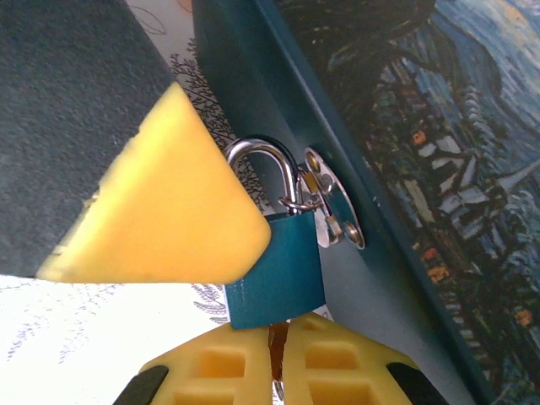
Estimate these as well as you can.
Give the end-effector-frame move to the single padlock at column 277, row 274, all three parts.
right: 0.0 centimeters / up: 2.6 centimeters / back: 0.9 centimeters
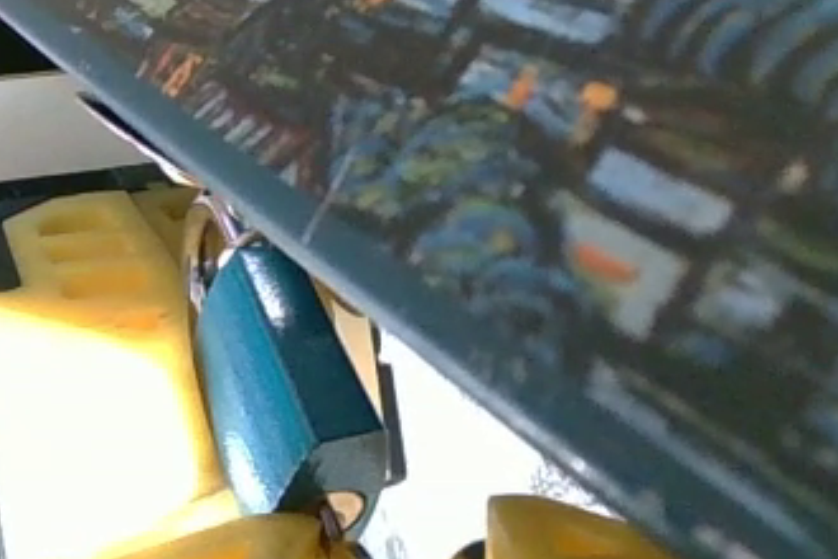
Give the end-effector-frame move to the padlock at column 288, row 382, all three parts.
left: 1.0 centimeters / up: 1.5 centimeters / forward: 0.5 centimeters
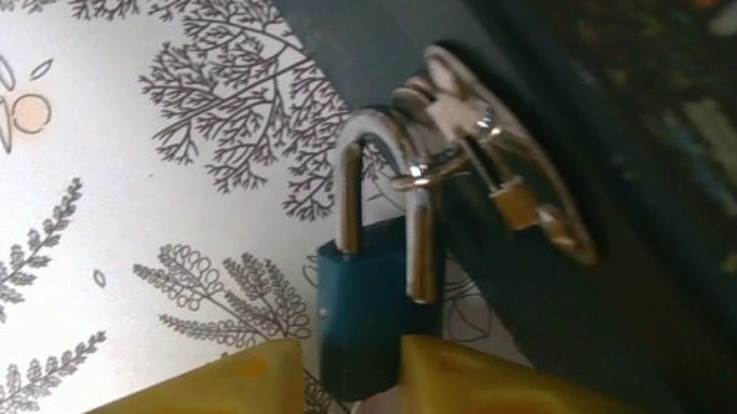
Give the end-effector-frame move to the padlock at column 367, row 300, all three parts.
right: 0.3 centimeters / up: 1.2 centimeters / forward: 0.1 centimeters
